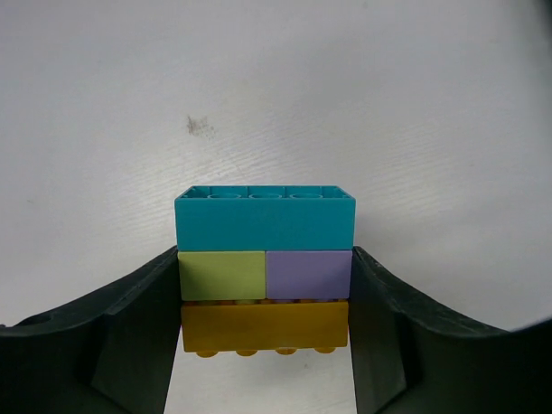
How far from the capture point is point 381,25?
0.765 feet

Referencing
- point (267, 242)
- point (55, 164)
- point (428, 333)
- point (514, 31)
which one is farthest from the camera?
point (55, 164)

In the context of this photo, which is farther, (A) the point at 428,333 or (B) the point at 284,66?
(B) the point at 284,66

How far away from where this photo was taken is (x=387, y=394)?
82 millimetres

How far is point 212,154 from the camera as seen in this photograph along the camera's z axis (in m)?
0.240

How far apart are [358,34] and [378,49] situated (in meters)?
0.016

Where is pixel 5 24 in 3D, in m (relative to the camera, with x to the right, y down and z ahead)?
(-0.200, -0.135, 0.262)

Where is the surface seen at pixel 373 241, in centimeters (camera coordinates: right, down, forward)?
(6.3, 2.2, 22.6)

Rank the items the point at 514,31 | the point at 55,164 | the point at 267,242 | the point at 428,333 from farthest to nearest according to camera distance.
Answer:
the point at 55,164
the point at 514,31
the point at 267,242
the point at 428,333

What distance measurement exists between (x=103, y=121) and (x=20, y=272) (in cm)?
12.4

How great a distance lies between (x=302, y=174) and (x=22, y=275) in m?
0.212

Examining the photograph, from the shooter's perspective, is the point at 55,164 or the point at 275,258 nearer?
the point at 275,258

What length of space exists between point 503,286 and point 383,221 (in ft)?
0.275

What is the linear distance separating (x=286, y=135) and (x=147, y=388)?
0.173 metres

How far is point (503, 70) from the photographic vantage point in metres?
0.223

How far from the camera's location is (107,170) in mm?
247

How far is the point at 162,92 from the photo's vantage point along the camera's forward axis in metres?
0.246

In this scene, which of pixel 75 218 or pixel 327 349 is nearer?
pixel 327 349

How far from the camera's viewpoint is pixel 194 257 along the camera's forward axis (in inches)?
4.99

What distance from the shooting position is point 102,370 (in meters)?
0.076

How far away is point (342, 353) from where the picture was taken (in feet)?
0.735

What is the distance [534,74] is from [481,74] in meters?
0.032

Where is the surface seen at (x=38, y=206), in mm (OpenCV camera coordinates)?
(-171, 0, 251)
